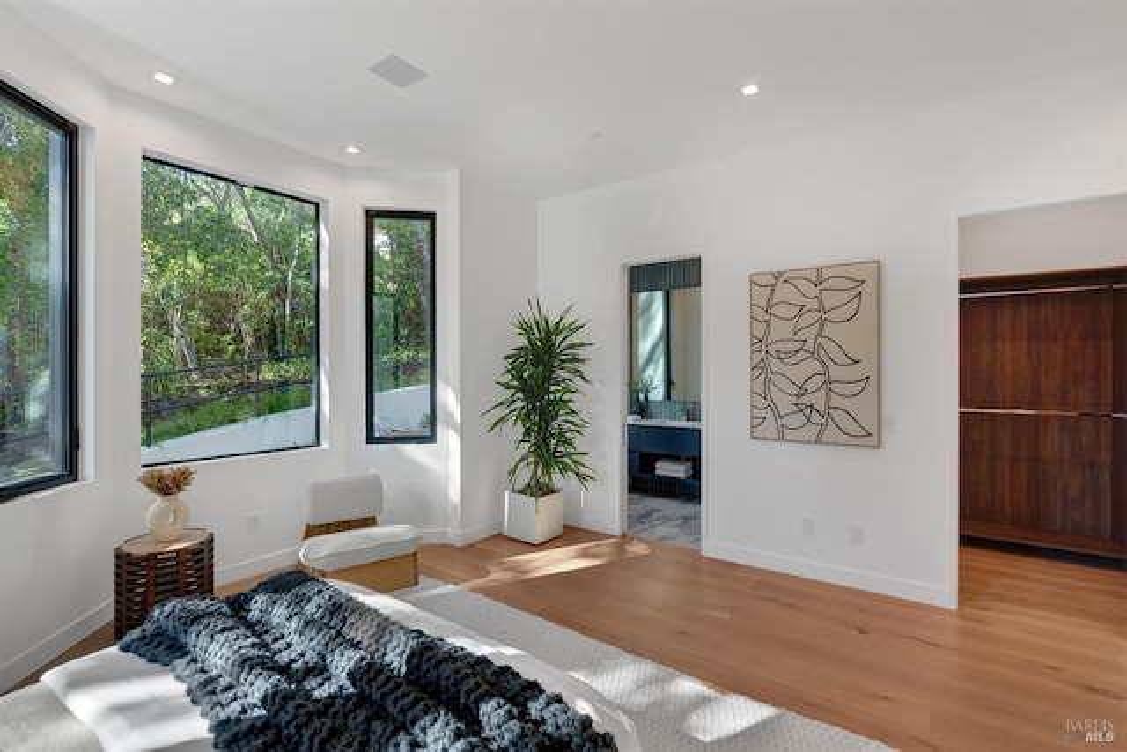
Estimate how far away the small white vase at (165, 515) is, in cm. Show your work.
Edges: (167, 495), (167, 542)
Actual size: about 23.9 cm
Size in the image = 542 - 495 = 47 px
Focal length: about 560 px
Distance from the camera = focal length * actual size / size in the image = 560 * 23.9 / 47 = 284.8 cm
